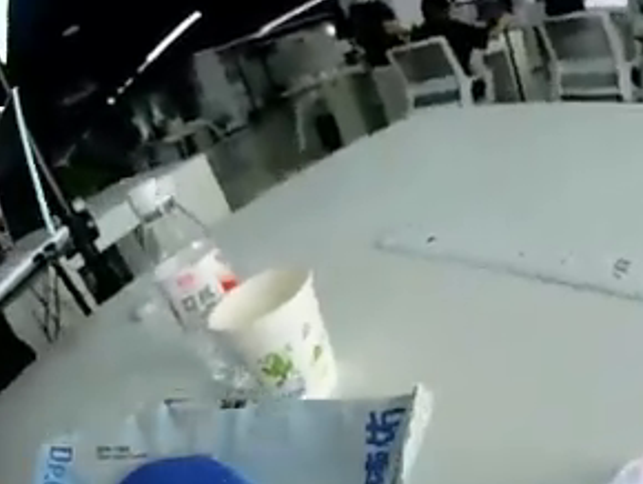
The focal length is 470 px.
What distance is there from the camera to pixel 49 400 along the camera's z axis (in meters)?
0.507

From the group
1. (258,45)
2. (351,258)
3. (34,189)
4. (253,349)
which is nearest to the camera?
(253,349)

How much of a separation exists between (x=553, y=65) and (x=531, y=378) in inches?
102.96

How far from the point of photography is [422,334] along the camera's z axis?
337 millimetres

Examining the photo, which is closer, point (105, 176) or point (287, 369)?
point (287, 369)

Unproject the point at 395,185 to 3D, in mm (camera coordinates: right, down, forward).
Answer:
(105, -84, 672)

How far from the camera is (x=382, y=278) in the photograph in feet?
1.430

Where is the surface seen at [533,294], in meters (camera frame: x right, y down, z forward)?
(0.159, 0.035, 0.327)

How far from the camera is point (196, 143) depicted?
15.774 feet

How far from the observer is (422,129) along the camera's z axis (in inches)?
37.33

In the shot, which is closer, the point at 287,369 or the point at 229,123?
the point at 287,369

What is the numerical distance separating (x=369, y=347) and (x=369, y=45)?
3264 mm

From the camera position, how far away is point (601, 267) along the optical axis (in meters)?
0.322

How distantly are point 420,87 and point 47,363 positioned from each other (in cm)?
284.4

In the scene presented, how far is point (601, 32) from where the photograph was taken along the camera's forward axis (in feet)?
6.493

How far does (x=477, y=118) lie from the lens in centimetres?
89.8

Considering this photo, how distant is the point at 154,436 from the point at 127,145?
16.031 ft

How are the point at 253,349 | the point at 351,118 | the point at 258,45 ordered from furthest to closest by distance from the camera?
the point at 258,45 > the point at 351,118 > the point at 253,349

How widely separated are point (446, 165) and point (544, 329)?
423 mm

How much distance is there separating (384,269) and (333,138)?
4576mm

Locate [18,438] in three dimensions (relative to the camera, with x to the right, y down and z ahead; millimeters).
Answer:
(-382, 215, 454)

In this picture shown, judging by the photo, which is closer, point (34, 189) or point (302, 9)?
point (34, 189)

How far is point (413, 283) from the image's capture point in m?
0.408
